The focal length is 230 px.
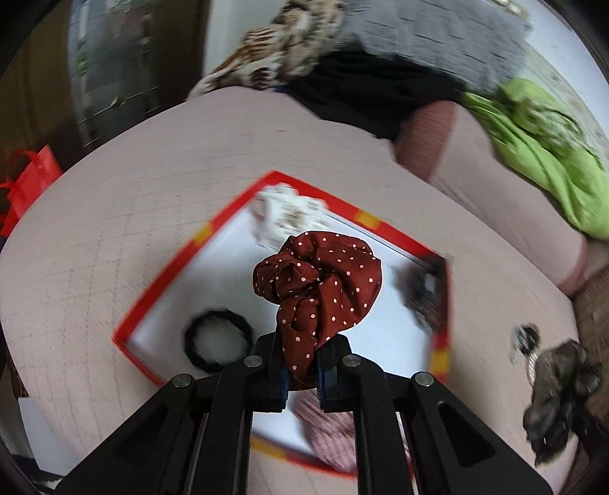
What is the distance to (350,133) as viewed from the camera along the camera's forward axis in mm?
470

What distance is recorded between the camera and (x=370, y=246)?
27.9 cm

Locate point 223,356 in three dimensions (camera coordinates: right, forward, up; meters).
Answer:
(-0.061, 0.161, -0.078)

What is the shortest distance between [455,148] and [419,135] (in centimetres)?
9.0

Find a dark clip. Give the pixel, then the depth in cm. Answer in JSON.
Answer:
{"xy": [423, 293], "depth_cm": 22.0}

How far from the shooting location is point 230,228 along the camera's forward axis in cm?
24.2

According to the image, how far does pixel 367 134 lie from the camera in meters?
0.49

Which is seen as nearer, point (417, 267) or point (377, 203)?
point (417, 267)

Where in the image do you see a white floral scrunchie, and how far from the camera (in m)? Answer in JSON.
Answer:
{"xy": [289, 213], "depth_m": 0.230}

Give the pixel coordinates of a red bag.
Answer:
(31, 183)

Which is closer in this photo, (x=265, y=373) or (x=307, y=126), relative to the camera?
(x=265, y=373)

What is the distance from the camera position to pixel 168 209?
247mm

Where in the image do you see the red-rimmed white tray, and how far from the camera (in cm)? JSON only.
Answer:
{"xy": [160, 286], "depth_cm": 16.9}

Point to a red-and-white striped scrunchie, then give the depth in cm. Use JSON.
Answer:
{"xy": [331, 430], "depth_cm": 12.5}

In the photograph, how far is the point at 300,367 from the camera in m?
0.08

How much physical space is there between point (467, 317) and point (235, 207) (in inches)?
12.91

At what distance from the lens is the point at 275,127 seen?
41.9 centimetres

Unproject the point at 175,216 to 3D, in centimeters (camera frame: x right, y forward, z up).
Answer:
(-14.9, 24.3, 4.5)

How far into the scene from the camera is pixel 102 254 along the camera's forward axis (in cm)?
18.8

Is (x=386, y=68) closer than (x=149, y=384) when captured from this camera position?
No

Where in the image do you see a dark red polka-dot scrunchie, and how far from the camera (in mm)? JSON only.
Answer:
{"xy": [320, 284], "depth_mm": 99}

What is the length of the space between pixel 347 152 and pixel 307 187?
0.643ft
